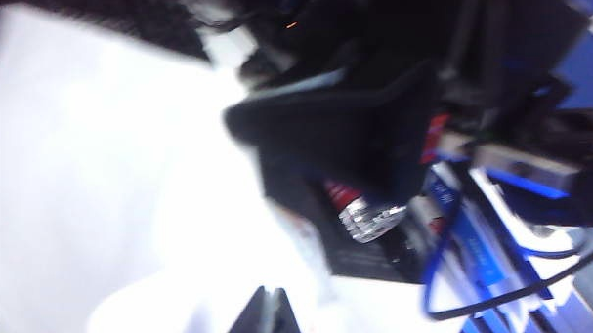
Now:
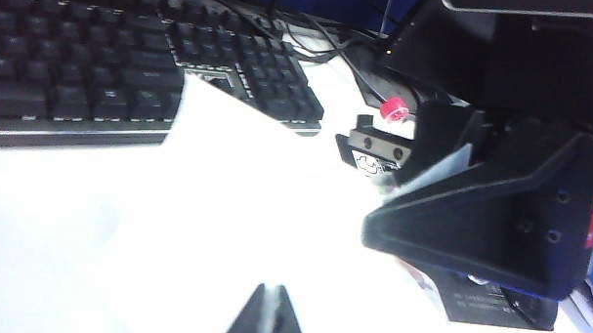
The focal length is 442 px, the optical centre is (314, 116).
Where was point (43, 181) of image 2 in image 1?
out of view
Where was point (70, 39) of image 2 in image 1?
out of view
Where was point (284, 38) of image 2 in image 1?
[180, 1]
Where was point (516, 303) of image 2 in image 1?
[395, 260]
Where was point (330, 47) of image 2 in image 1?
[232, 17]
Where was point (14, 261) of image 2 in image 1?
out of view
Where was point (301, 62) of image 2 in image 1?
[201, 29]
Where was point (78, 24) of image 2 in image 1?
out of view
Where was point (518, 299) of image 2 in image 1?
[396, 255]
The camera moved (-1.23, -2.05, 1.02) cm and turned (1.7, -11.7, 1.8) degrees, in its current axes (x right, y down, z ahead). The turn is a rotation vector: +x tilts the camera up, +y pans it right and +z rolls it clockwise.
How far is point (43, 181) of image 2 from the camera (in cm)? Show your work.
Same point in image 1: out of view, so can't triangulate
Depth ~ 27.0 cm
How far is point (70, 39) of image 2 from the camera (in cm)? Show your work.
Same point in image 1: out of view, so can't triangulate
Depth ~ 30.2 cm
